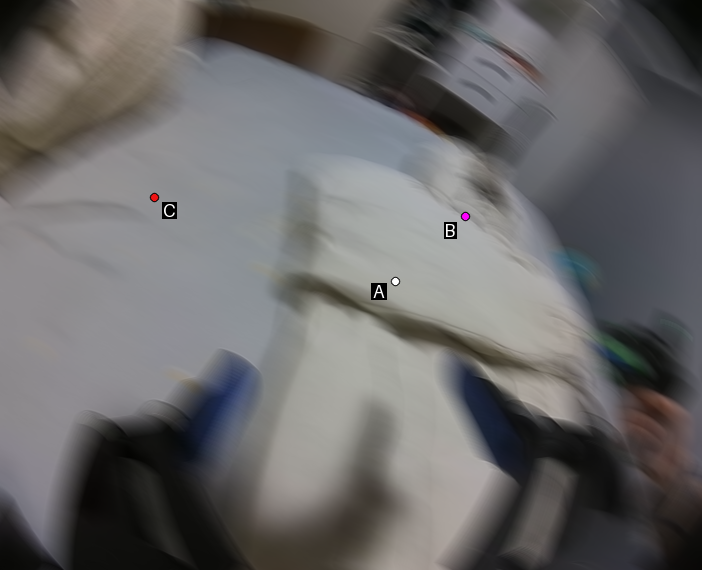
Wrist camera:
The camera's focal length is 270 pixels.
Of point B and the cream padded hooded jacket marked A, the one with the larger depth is point B.
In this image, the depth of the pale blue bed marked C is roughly 217 millimeters.
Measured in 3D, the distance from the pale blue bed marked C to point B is 443 millimeters.
